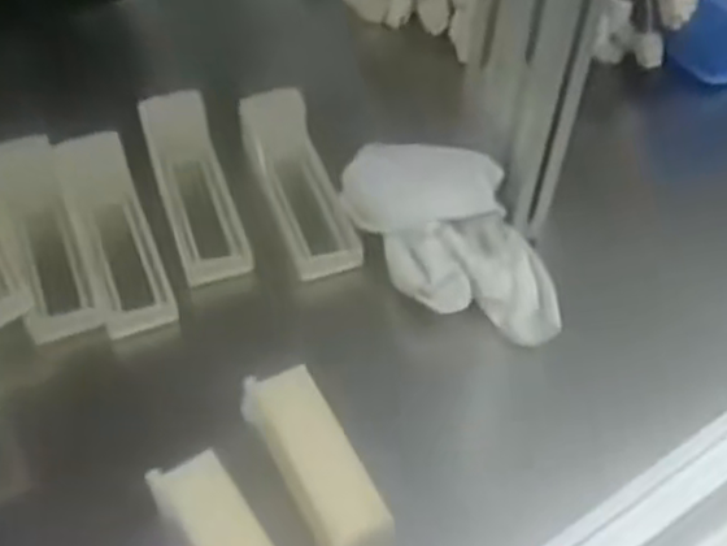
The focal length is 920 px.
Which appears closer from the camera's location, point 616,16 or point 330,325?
point 330,325

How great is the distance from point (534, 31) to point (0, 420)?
1.510ft

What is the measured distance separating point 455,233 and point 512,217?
0.234 feet

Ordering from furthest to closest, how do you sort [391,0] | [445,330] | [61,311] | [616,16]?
[391,0] > [616,16] > [445,330] > [61,311]

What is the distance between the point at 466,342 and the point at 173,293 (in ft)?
0.754

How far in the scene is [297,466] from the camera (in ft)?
1.881

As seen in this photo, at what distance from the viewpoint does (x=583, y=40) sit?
1.977 ft

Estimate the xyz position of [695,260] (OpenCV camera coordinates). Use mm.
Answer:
(398, -15, 1103)

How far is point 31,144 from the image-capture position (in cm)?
71.0

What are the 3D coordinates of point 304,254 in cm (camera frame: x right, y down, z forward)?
(-4.6, -1.5, 71.3)

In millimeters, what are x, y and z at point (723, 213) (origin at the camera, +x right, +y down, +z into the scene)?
(419, -69, 1070)

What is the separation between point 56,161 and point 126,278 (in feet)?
0.351

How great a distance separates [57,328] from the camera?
63.9 cm

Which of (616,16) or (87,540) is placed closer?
(87,540)

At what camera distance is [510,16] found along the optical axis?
2.024 feet

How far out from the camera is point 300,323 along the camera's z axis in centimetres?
70.7

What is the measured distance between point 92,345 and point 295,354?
0.160 m

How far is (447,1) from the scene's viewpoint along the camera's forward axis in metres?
0.866

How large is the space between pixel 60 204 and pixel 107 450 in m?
0.197

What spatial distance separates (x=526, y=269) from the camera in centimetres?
67.3

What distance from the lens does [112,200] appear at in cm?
71.3

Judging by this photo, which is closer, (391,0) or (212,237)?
(212,237)

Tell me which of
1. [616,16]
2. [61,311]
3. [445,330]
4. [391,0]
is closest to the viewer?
[61,311]
